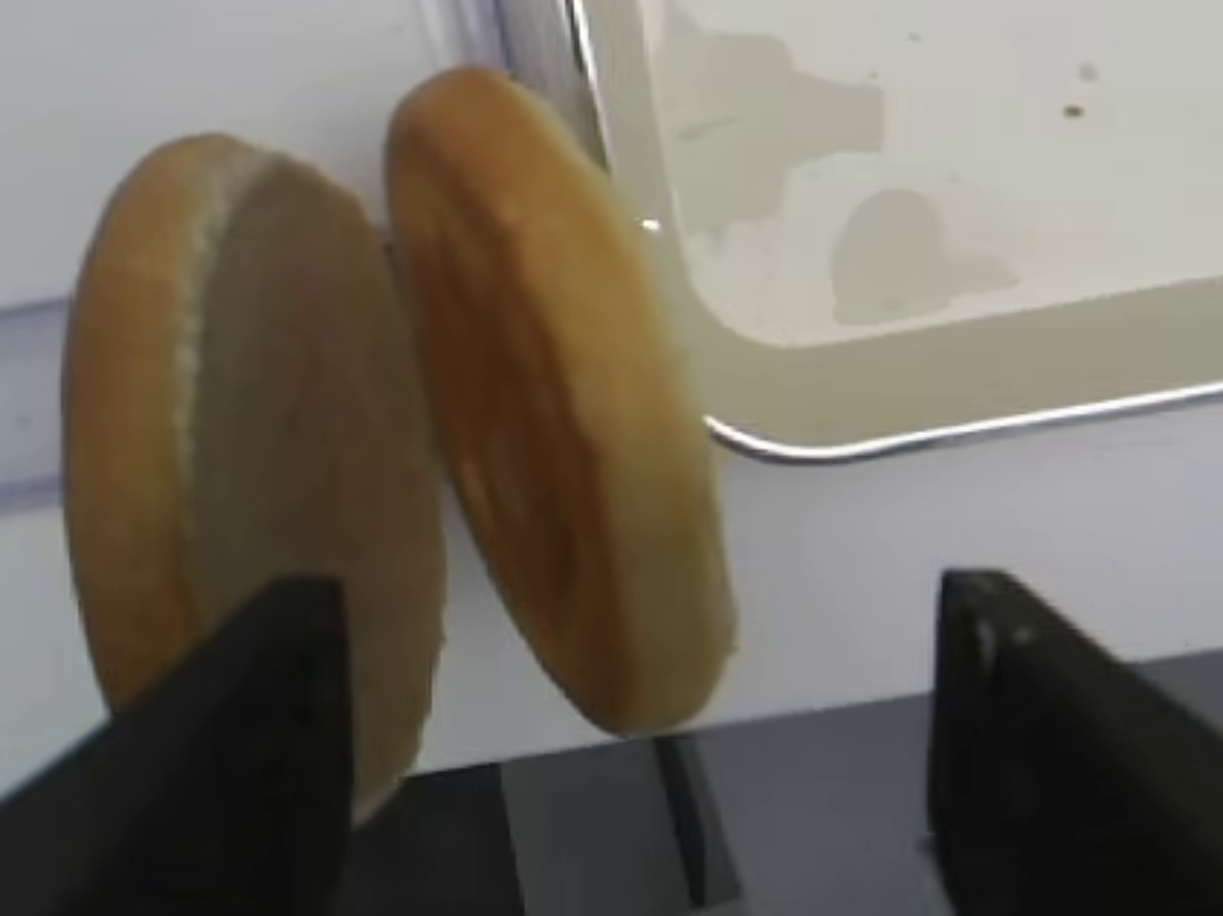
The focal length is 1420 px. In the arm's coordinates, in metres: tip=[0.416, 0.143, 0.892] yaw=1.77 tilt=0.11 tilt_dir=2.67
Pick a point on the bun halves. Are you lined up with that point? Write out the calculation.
Bun halves: at (398, 418)
Going straight down, the gripper lands at: (618, 523)
Offset right in the image ≈ -0.028 m
Offset up in the image ≈ -0.010 m (measured in the arm's xy plane; from this camera angle, the point appears above the landing spot)
Image right, in the arm's axes = (cos(yaw), sin(yaw)) = (cos(1.77), sin(1.77)) = (-0.198, 0.980)
Image up, in the arm's axes = (-sin(yaw), cos(yaw)) = (-0.980, -0.198)
Move = offset right · image right + offset up · image up = -0.028 · (-0.198, 0.980) + (-0.010) · (-0.980, -0.198) = (0.015, -0.025) m
New position = tip + move = (0.416, 0.143) + (0.015, -0.025) = (0.431, 0.118) m
Length of the move = √(0.015² + (-0.025)²) = 0.029 m
Lined up (within 0.02 m)? 0.029 ≥ 0.02, so no
